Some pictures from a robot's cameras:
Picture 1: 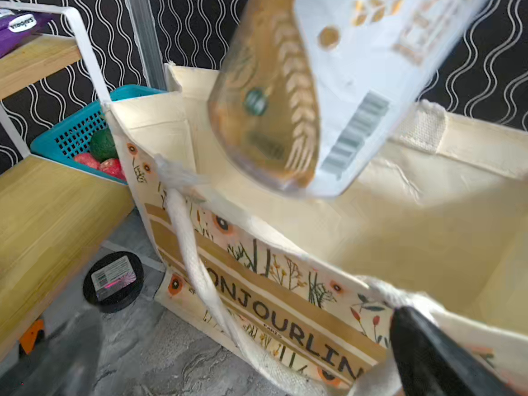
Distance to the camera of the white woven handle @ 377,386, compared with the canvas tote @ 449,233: closer.
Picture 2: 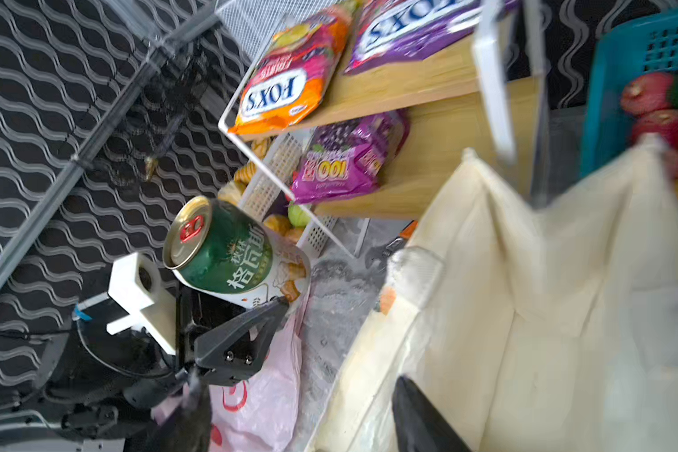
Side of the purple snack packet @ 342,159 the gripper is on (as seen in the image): left
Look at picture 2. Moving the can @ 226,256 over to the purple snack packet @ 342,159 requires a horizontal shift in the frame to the right.
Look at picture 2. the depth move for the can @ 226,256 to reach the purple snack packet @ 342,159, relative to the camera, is farther
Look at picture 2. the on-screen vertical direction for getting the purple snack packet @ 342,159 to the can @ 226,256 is down
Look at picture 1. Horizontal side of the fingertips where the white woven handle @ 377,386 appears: right
